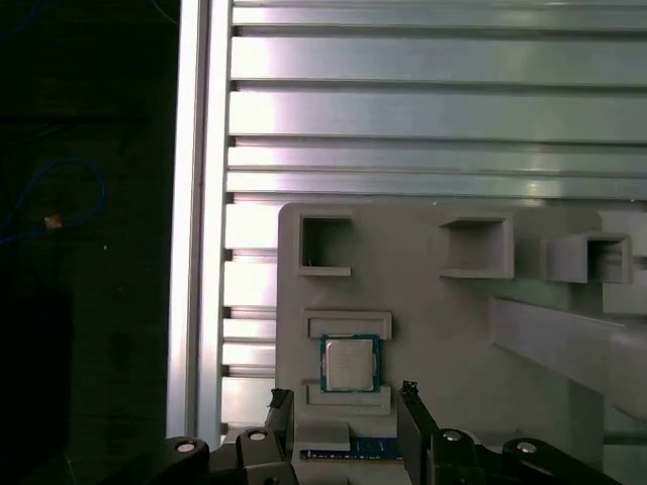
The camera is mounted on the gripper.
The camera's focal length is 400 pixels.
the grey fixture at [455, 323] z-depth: 26.5 cm.
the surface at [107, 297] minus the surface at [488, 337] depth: 86.0 cm.
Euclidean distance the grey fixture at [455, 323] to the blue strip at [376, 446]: 9.3 cm.
